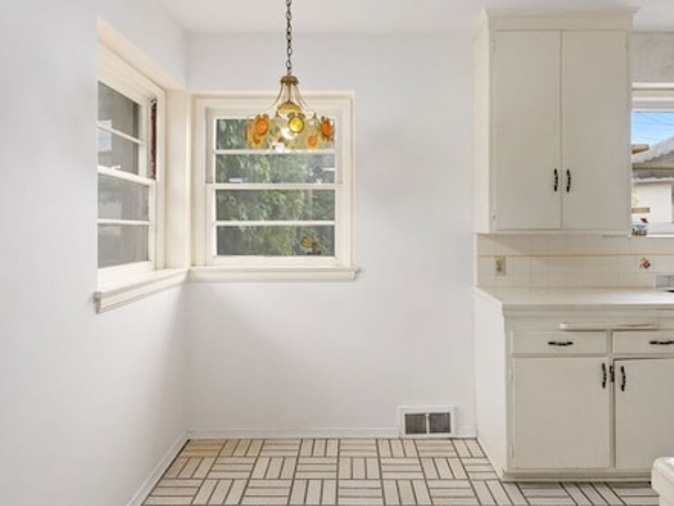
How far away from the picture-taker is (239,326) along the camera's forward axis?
3233 mm

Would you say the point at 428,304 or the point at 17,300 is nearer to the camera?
the point at 17,300

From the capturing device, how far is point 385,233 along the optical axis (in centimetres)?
325

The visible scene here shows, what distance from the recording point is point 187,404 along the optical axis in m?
3.23

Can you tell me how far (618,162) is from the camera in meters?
2.95

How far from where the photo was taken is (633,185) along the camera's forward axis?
3431 millimetres

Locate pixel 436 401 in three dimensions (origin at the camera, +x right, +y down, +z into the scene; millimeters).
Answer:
(600, 902, 3290)

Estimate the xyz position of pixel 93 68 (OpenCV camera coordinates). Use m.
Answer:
(-0.94, -0.72, 1.99)

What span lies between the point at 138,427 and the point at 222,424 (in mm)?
857

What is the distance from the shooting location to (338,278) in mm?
3234

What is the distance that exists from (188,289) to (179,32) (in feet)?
4.99

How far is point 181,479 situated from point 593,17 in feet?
10.8

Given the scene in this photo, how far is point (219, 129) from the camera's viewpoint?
336cm

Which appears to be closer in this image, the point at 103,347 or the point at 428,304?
the point at 103,347

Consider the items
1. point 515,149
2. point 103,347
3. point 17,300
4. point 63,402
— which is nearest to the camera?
point 17,300

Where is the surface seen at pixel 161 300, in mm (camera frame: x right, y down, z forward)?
(-934, 251, 2768)

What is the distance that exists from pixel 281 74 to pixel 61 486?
2.44 metres

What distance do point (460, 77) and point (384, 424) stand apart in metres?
2.16

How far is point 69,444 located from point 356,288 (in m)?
1.84

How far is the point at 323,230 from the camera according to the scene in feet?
11.1

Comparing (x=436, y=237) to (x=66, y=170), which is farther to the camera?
(x=436, y=237)

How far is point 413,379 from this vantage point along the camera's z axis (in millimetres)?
3281

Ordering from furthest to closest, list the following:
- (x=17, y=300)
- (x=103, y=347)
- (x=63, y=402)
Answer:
(x=103, y=347), (x=63, y=402), (x=17, y=300)
